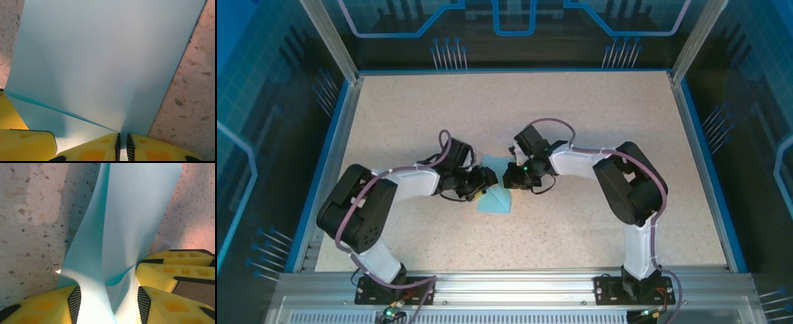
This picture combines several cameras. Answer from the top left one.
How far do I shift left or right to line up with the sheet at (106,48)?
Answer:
left: 0.4in
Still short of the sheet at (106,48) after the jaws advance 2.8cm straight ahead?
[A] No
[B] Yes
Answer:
A
